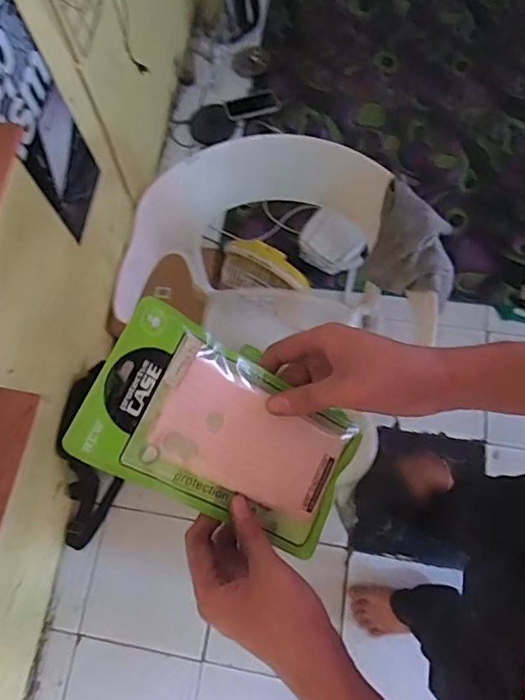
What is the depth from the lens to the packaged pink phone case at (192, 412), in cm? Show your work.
Edges: (96, 373), (334, 496)
True size across the line of sight: about 19.0 cm
Size in pixels = sqrt((334 - 96)^2 + (496 - 373)^2) = 268 px
Focal length: about 560 px
Depth = focal length * true size / size in pixels = 560 * 19.0 / 268 = 39.7 cm
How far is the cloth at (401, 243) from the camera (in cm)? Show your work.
Edges: (414, 192), (382, 291)
True size across the line of sight: about 15.4 cm
Size in pixels = sqrt((414 - 382)^2 + (291 - 192)^2) = 104 px
Depth = focal length * true size / size in pixels = 560 * 15.4 / 104 = 82.9 cm
